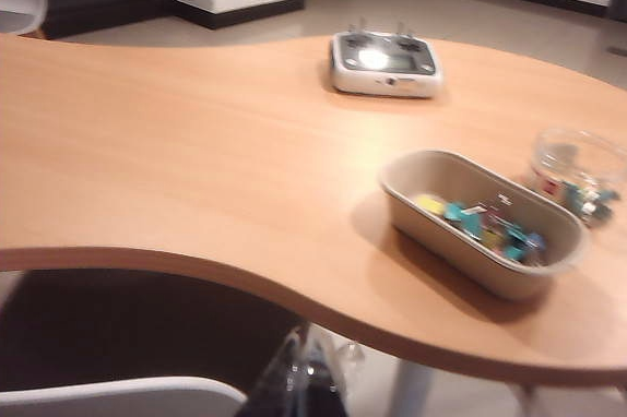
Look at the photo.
lateral correction for the beige paper tray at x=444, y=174	10.6 centimetres to the right
forward reach from the jaw tips to the beige paper tray	38.2 centimetres
